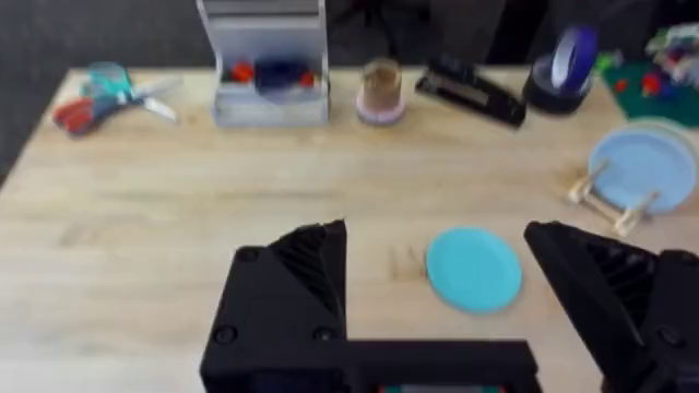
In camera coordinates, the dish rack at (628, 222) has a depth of 51.9 cm.
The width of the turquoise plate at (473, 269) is 11.6 cm.
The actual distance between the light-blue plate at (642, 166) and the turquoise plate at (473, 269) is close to 24.3 cm.
